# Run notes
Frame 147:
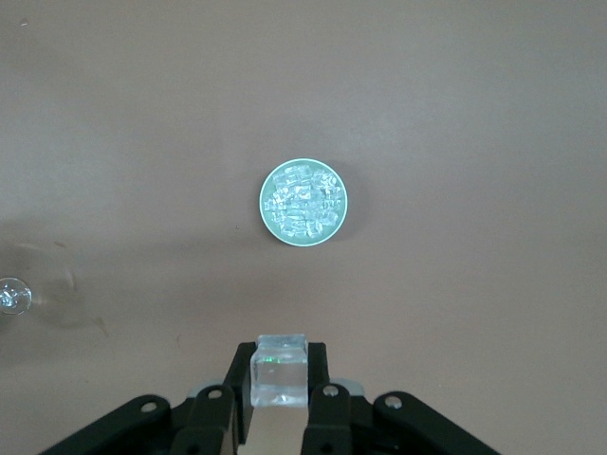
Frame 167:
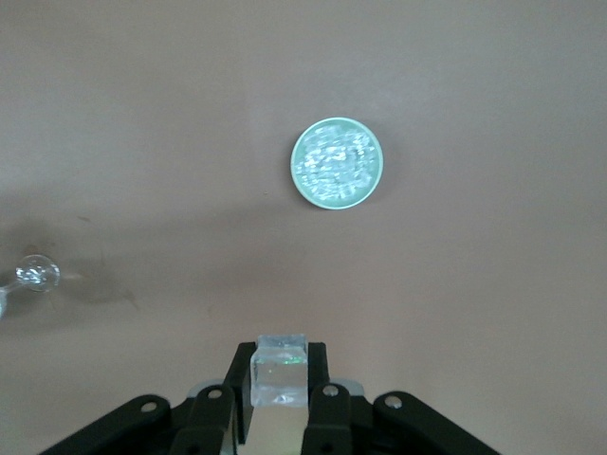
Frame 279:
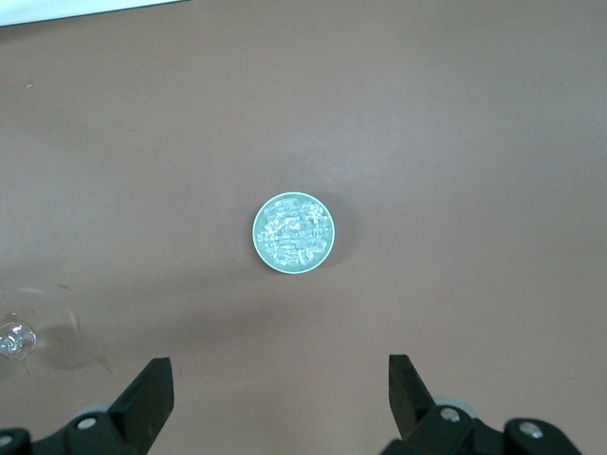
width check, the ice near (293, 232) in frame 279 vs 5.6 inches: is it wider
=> no
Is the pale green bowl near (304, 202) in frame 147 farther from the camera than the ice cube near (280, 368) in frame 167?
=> yes
